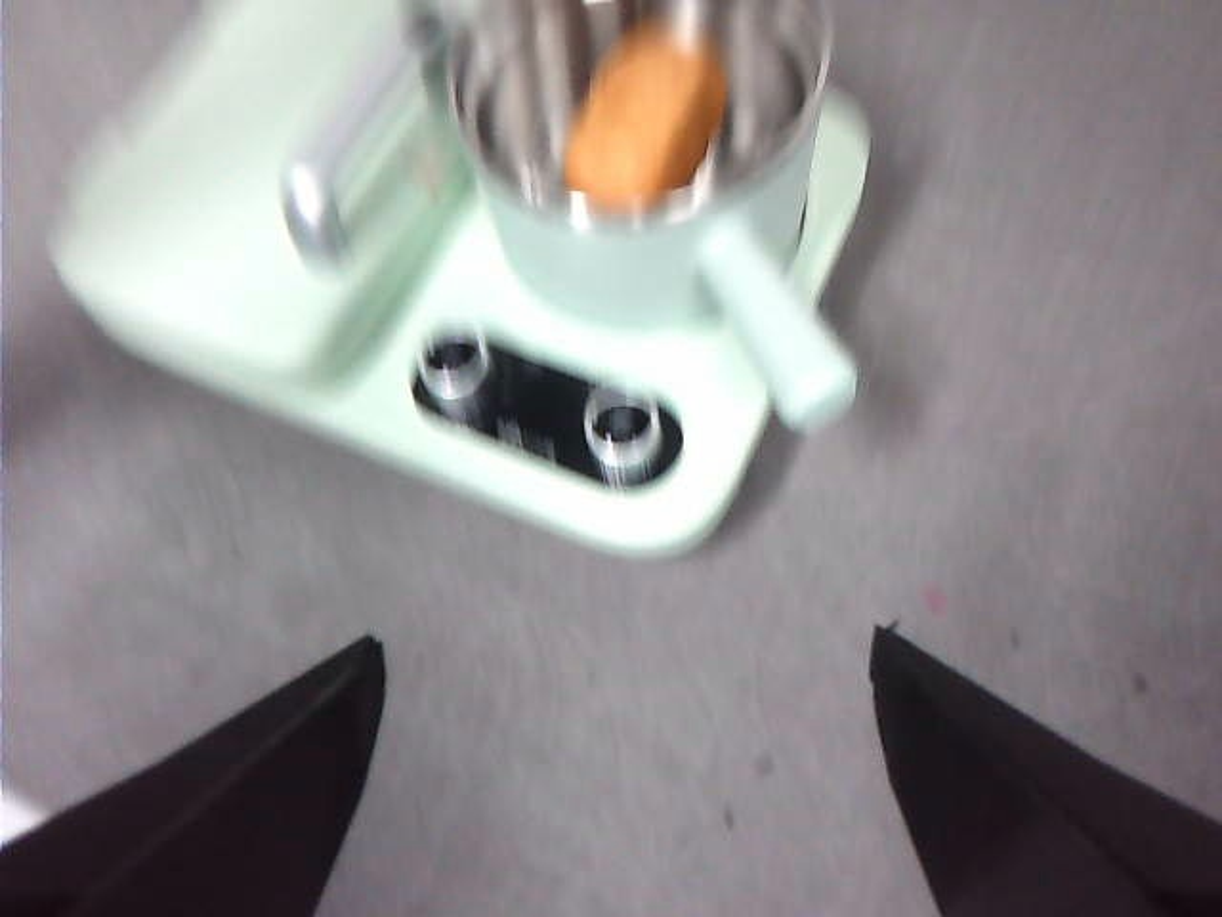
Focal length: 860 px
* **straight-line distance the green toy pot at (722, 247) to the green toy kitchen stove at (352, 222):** 173 millimetres
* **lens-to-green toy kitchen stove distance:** 394 millimetres
